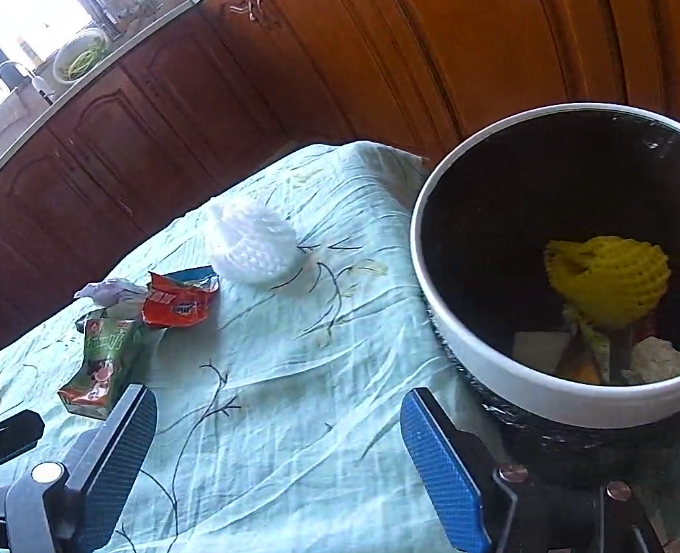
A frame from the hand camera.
measured depth of the point at (92, 14) (metres): 1.25
the point at (21, 245) minus the point at (405, 211) depth (metres): 0.88
est. distance the point at (405, 211) to the point at (419, 173) (metres): 0.11
the point at (605, 431) distance from viewpoint (metres): 0.13
camera depth of the point at (322, 359) (metres): 0.22
